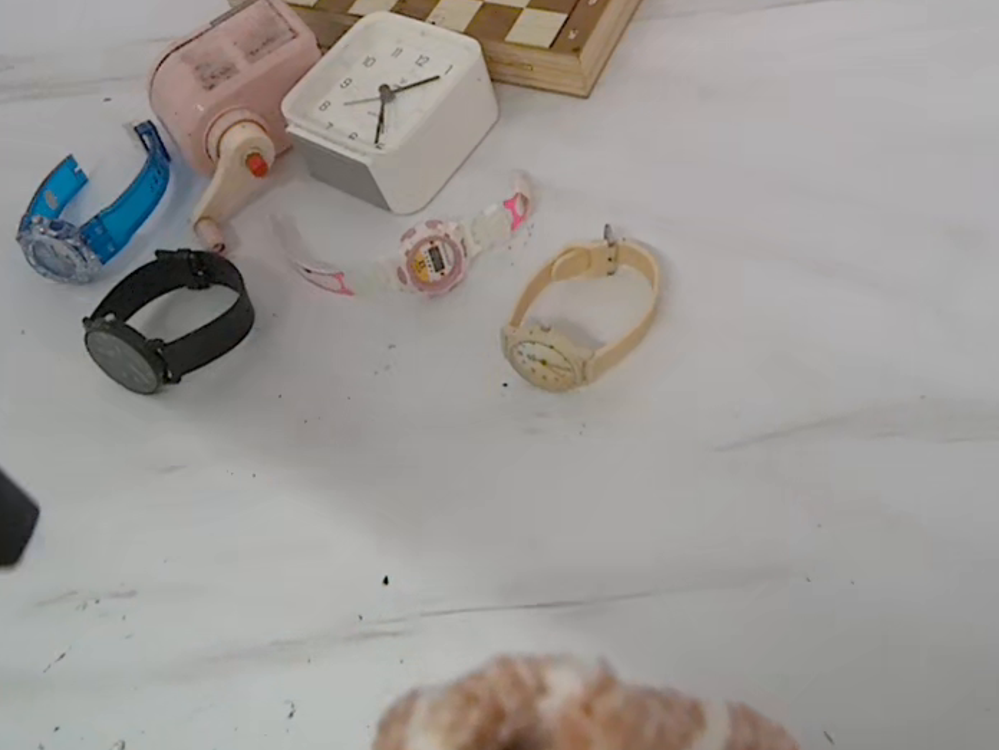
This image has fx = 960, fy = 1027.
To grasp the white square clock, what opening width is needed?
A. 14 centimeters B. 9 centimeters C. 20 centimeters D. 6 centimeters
B. 9 centimeters
